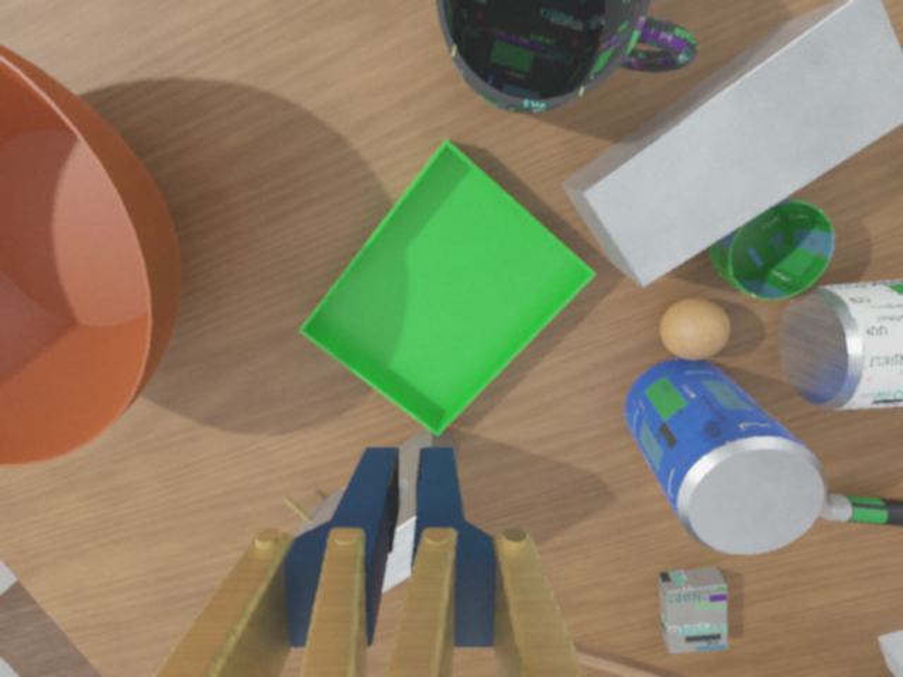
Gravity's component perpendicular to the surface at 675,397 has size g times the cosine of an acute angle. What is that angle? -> 90°
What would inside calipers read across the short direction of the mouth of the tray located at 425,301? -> 12 centimetres
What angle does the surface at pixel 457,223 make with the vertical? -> 90°
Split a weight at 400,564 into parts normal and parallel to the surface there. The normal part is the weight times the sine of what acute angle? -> 90°
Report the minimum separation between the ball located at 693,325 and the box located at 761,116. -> 4 centimetres
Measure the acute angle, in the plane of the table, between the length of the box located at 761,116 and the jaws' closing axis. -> 37°
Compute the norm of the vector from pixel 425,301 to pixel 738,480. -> 21 centimetres
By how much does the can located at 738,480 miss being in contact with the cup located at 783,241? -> 5 centimetres
